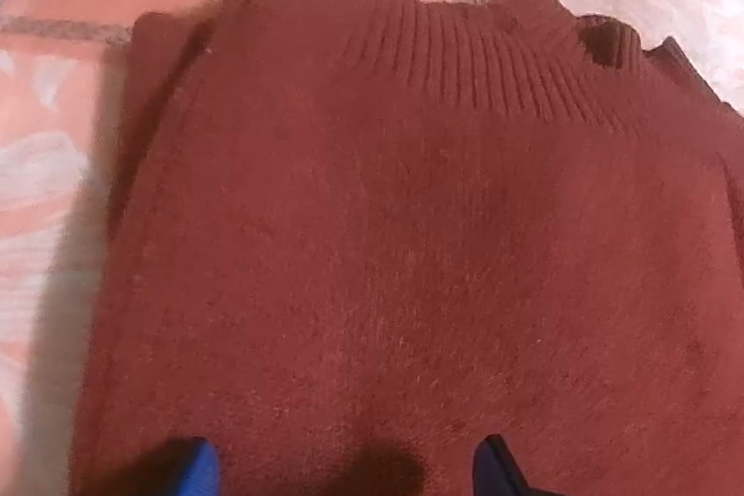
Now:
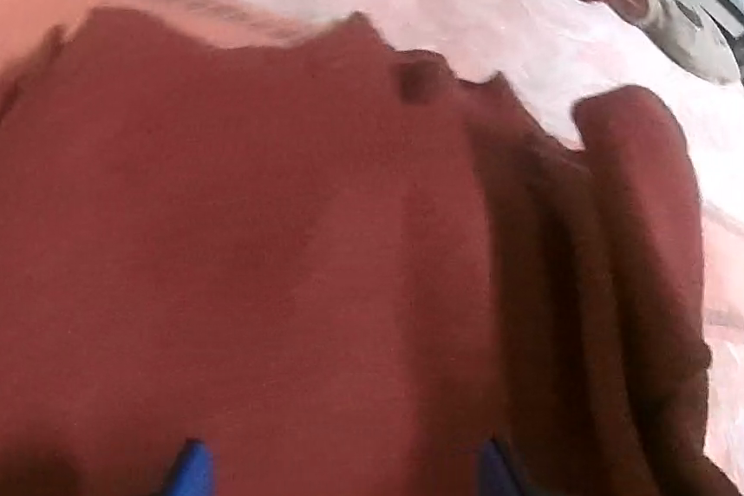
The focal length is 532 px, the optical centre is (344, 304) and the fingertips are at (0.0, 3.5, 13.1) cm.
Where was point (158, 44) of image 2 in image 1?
out of view
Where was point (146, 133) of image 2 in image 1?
[359, 75]
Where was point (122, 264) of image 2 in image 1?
[357, 210]
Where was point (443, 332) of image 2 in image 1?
[654, 304]
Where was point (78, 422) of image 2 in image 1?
[320, 394]
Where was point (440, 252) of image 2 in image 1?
[649, 220]
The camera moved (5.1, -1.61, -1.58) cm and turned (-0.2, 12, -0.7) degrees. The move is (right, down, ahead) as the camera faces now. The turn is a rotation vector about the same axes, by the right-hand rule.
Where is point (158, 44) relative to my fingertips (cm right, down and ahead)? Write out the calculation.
In image 1: out of view, so can't triangulate
Depth ≈ 21.3 cm
Right of the camera ≈ -8.5 cm
Down from the camera ≈ -11.9 cm
From the fingertips = (right, down, depth) − fingertips = (-8.5, -11.9, 21.3) − (0.0, 3.5, 13.1) = (-8.5, -15.4, 8.2) cm
If I closed now, would that point be between the fingertips? no
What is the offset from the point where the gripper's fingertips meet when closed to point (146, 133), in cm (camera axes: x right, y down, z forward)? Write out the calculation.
In image 1: (359, 75)
Lens distortion: too large to triangulate
Depth ≈ 20.6 cm
Right of the camera ≈ -8.4 cm
Down from the camera ≈ -7.2 cm
From the fingertips = (right, down, depth) − fingertips = (-8.4, -7.2, 20.6) − (0.0, 3.5, 13.1) = (-8.4, -10.7, 7.5) cm
If I closed now, would that point be between the fingertips? no
